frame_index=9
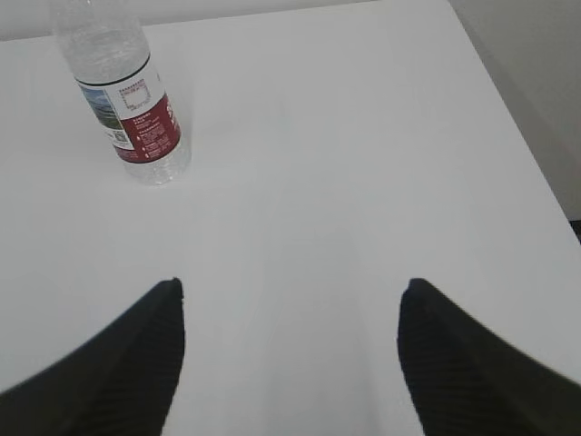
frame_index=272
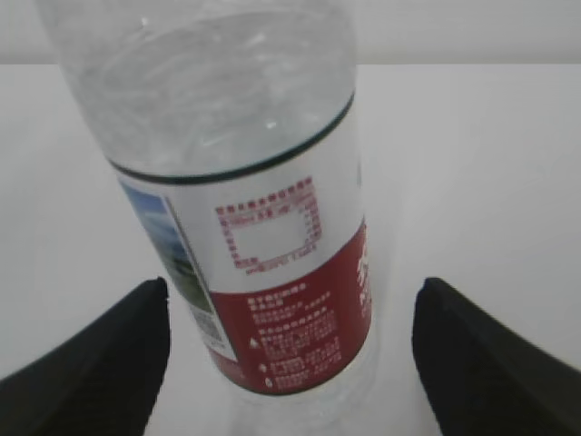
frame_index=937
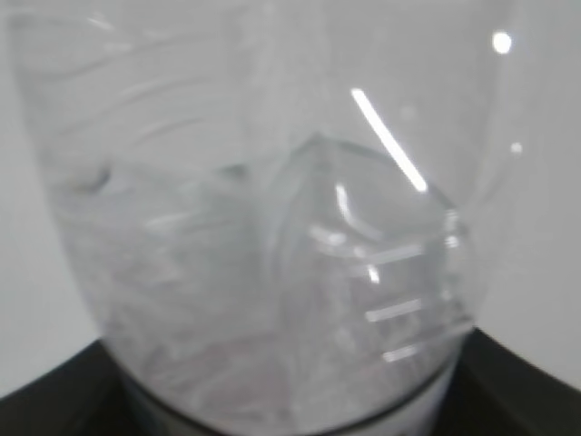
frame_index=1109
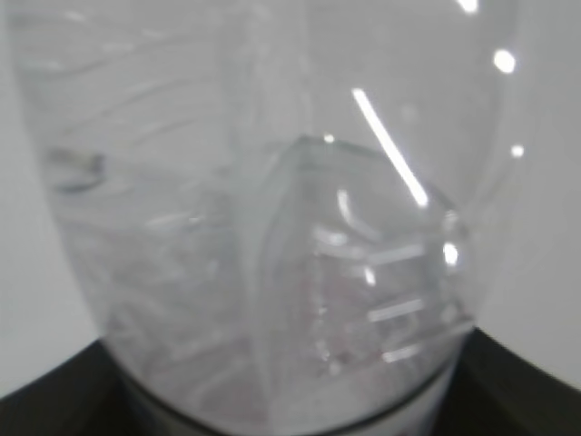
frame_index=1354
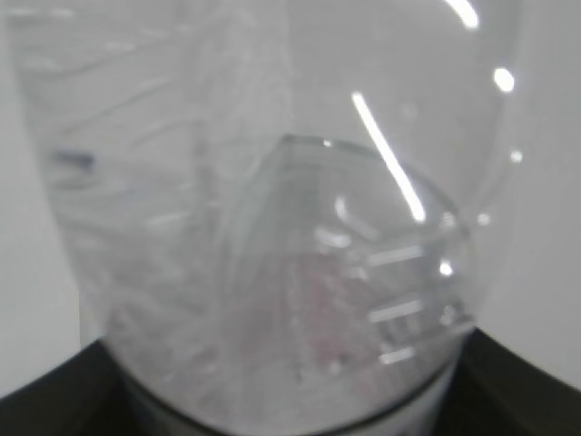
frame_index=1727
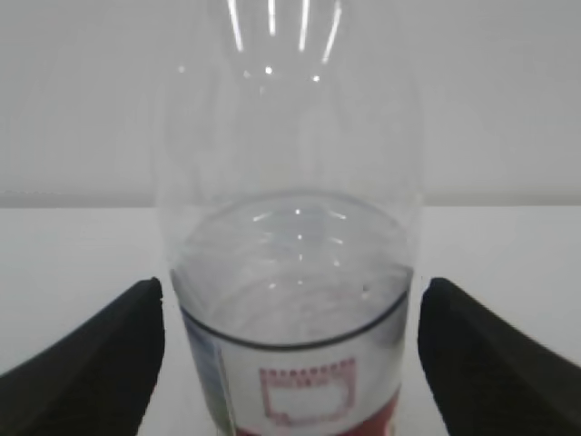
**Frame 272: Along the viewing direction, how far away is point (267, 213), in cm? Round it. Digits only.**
10

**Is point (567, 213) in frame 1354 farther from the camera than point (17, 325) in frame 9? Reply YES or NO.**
NO

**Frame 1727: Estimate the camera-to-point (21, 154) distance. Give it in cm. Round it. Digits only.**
36

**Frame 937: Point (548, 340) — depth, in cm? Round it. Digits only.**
27

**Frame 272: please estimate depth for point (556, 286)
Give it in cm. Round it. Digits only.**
20

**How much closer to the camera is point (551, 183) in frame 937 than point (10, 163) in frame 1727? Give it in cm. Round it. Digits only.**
6

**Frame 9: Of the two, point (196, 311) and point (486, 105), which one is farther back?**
point (486, 105)

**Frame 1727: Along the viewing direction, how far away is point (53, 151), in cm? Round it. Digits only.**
36

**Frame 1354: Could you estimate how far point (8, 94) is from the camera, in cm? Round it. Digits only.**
34

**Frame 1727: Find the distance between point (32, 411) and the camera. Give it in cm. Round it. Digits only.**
6

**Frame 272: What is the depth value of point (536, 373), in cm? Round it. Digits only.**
7

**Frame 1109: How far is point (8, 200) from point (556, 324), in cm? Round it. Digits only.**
37

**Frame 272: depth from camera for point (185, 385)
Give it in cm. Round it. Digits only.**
19

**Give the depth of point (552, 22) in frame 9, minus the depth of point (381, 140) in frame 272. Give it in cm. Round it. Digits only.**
36

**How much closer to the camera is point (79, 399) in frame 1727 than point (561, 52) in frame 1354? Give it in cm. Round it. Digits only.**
27

